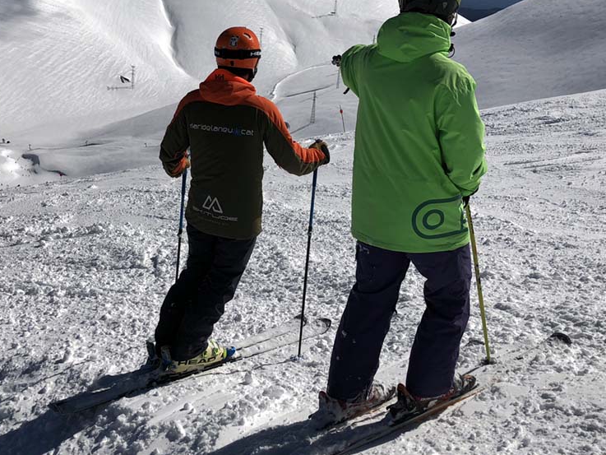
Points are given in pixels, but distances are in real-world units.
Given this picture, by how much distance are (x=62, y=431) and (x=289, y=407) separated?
1607mm

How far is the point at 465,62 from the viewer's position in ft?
143

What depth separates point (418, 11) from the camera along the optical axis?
293cm

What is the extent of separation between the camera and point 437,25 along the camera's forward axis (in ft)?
9.38

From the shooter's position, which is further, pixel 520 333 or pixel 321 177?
pixel 321 177

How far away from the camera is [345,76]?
3.50m

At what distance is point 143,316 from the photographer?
19.1 ft

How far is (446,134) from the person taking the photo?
9.38ft

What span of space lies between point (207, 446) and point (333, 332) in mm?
1938

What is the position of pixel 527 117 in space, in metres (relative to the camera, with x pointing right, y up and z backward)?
(7.84, 3.88, -19.81)

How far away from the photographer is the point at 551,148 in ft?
48.3

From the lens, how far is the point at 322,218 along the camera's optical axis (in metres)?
9.09

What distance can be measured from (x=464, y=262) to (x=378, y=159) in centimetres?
74

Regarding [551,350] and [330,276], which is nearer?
[551,350]

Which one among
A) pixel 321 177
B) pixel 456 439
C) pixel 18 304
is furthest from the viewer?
pixel 321 177

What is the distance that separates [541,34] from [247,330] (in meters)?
49.2

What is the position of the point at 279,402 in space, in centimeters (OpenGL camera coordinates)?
(-17, -121, -407)

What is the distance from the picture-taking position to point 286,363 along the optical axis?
4.78 meters

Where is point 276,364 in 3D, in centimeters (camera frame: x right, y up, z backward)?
(-22, -111, -474)

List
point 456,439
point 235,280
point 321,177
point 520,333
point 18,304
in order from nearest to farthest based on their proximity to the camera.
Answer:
point 456,439, point 235,280, point 520,333, point 18,304, point 321,177

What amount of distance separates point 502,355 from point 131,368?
2.98m

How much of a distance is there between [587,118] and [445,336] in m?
17.3

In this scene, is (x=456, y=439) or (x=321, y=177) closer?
(x=456, y=439)
